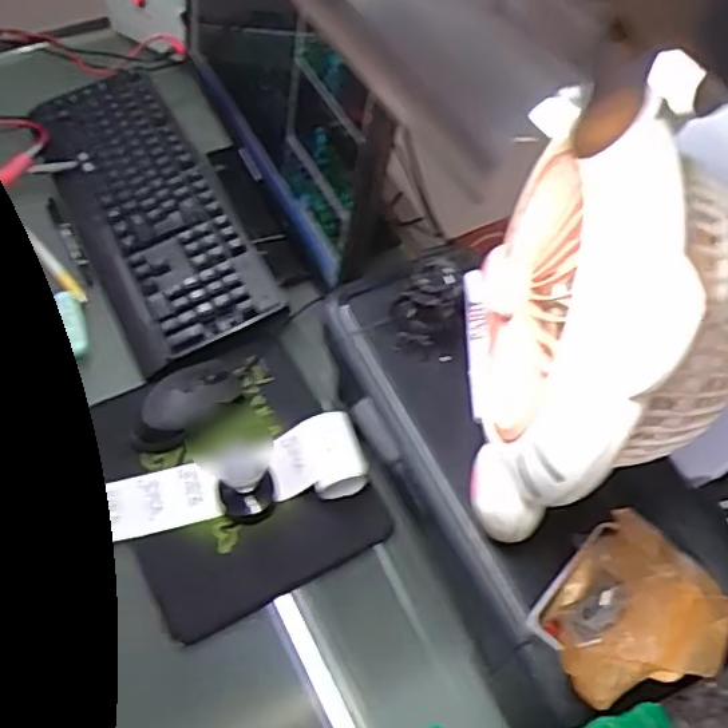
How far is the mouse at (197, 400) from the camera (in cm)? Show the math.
Opposite edges: (142, 423), (232, 367)
Actual size ≈ 10.1 cm
Apparent size = √((232 - 142)² + (423 - 367)²) = 106 px
Focal length ≈ 750 px
Distance from the camera = focal length · actual size / apparent size = 750 · 10.1 / 106 = 71.5 cm
